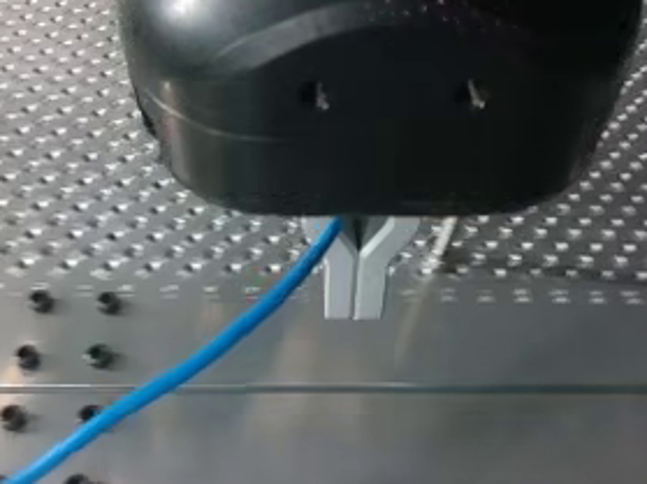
Q: distance from camera to the point at [230, 251]?
1: 0.595 m 2: 0.980 m 3: 0.361 m
A: 3
Q: What's the depth of the point at [1, 103] in this frame?
1: 0.416 m 2: 0.221 m
A: 1
Q: Which has more distance from the camera: the point at [128, 216] or the point at [529, 438]?
1: the point at [529, 438] 2: the point at [128, 216]
A: 2
Q: how far away is the point at [423, 434] from the camera in this shot
1: 0.476 m 2: 0.304 m 3: 1.164 m 4: 0.744 m
A: 2
Q: Depth to the point at [35, 70], please.
1: 0.837 m 2: 0.124 m 3: 0.443 m 4: 0.235 m
A: 3
Q: distance camera the point at [1, 123]
1: 0.094 m 2: 0.404 m 3: 0.248 m 4: 0.153 m
A: 2
